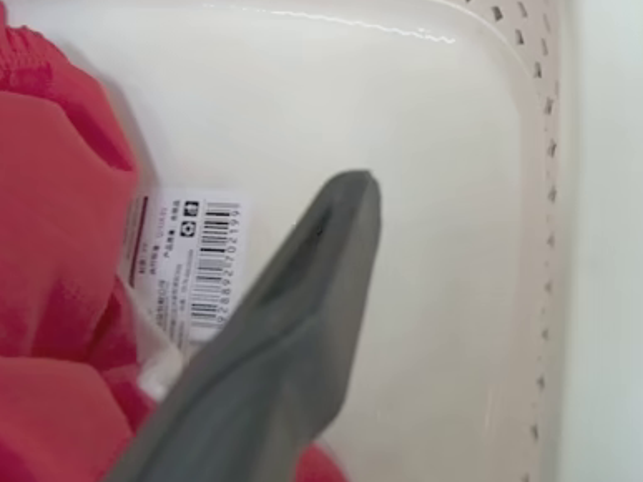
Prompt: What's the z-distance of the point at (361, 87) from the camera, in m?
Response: 0.228 metres

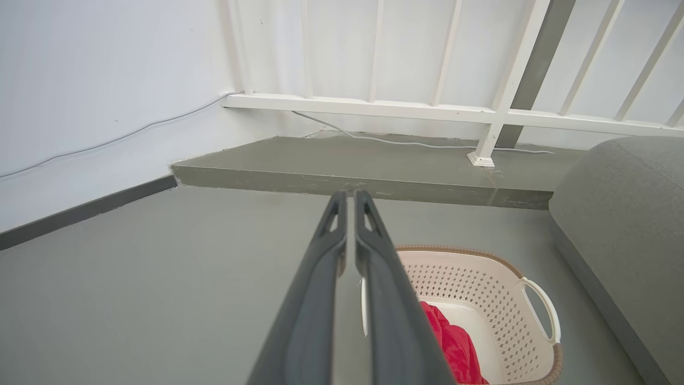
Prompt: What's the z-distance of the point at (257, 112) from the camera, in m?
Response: 0.914 metres

